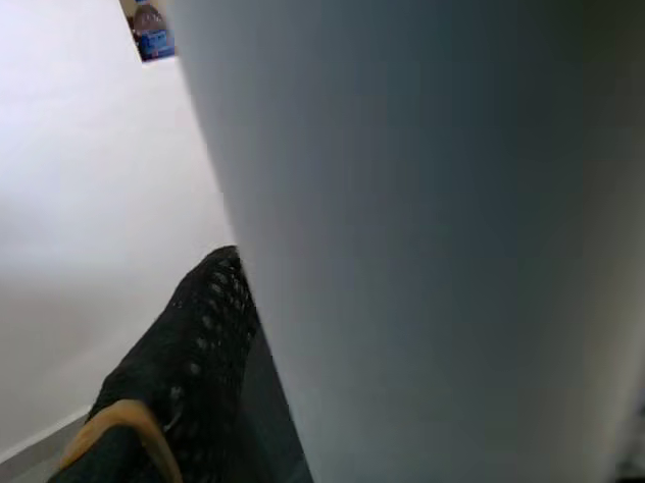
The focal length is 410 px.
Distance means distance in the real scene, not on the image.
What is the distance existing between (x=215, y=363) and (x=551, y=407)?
0.05m

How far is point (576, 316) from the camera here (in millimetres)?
56

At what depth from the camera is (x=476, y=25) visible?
40mm

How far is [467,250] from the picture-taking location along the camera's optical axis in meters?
0.05

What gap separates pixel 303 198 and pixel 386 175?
10mm

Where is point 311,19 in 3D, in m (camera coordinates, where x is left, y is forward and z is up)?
(0.001, 0.041, 0.022)

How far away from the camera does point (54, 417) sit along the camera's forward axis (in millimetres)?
855

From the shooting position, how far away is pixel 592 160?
0.153 feet

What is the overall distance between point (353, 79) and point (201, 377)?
0.162 feet

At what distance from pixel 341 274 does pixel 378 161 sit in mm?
16

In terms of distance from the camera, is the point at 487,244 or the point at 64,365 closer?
the point at 487,244

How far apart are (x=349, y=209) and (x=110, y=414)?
0.153ft

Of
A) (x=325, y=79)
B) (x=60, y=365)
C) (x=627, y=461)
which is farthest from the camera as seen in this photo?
(x=60, y=365)

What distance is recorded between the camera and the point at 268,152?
0.05 meters

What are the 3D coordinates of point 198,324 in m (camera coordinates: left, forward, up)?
(0.021, 0.068, -0.014)

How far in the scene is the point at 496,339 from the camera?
5.8 centimetres

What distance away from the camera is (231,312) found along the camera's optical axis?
73 mm

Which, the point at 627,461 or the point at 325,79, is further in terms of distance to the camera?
the point at 627,461

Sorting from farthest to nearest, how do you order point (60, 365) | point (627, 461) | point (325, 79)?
1. point (60, 365)
2. point (627, 461)
3. point (325, 79)

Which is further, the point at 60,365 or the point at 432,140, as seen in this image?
the point at 60,365

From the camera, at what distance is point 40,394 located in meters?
0.82

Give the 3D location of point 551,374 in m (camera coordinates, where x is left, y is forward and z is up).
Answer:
(-0.034, 0.061, -0.020)
